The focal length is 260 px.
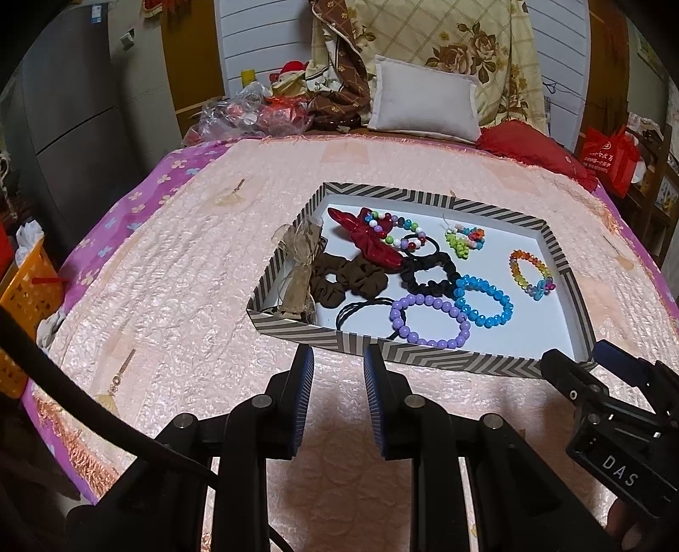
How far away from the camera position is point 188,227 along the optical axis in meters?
0.359

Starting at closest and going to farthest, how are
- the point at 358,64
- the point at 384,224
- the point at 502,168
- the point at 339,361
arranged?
the point at 339,361
the point at 384,224
the point at 502,168
the point at 358,64

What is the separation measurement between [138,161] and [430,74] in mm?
1665

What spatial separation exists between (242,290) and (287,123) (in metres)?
0.710

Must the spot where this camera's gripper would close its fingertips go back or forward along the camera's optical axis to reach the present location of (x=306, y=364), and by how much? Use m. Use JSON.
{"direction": "back", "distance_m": 0.023}

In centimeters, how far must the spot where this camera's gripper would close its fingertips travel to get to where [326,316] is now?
10.8

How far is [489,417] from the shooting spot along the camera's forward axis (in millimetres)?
64

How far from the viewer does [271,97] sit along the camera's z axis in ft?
2.513

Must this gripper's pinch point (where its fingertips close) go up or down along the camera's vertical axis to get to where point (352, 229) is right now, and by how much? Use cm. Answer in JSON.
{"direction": "up", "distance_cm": 9.6}

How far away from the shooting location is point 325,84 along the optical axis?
745mm

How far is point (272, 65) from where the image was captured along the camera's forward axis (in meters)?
0.810

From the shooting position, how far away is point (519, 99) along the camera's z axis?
2.092 feet

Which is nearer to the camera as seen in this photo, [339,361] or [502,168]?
[339,361]

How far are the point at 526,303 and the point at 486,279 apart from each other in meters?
0.056

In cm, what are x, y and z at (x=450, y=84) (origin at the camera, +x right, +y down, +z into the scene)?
(42.2, -76.4, 70.8)

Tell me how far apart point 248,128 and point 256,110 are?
0.075 m

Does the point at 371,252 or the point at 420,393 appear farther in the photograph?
the point at 371,252

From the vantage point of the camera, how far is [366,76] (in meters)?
0.748

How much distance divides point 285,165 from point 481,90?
35.07 inches

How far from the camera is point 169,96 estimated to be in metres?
0.887

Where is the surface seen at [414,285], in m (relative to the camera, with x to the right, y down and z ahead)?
(0.072, 0.000, 0.245)

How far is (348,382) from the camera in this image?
0.645ft

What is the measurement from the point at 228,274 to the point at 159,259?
0.136m

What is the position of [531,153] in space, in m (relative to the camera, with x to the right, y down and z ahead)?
(0.542, -0.370, 0.516)

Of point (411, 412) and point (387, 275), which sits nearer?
point (411, 412)

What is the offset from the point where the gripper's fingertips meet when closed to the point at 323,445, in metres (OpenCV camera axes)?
(-0.011, 0.081, 0.032)

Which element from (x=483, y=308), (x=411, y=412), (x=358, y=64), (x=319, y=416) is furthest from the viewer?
(x=358, y=64)
